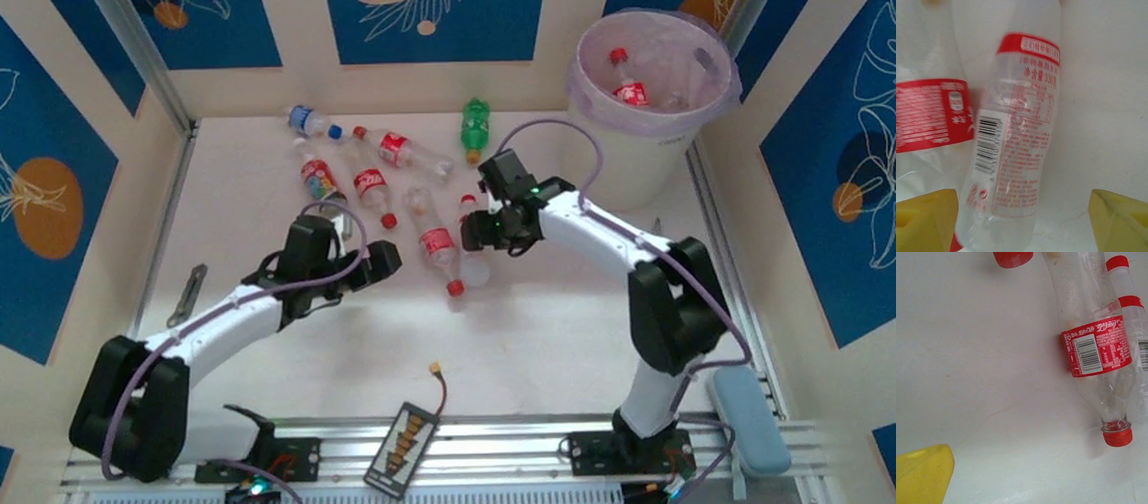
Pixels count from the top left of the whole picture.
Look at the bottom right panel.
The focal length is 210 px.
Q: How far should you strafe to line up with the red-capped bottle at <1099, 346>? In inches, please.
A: right by 1.5 inches
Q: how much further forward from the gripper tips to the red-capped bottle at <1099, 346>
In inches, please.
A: 4.0 inches
